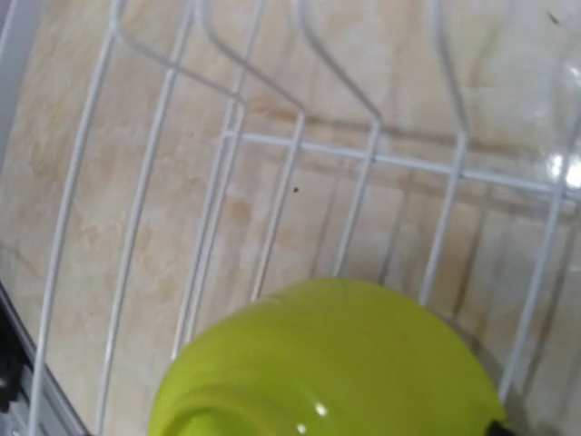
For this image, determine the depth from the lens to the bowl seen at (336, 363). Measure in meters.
0.098 m.

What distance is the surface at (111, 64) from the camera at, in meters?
0.313 m.

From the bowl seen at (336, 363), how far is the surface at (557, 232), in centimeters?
8.3 cm.

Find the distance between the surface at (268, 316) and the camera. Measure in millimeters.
116 mm.

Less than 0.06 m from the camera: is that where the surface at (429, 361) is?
No.

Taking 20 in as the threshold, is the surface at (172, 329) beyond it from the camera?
No.

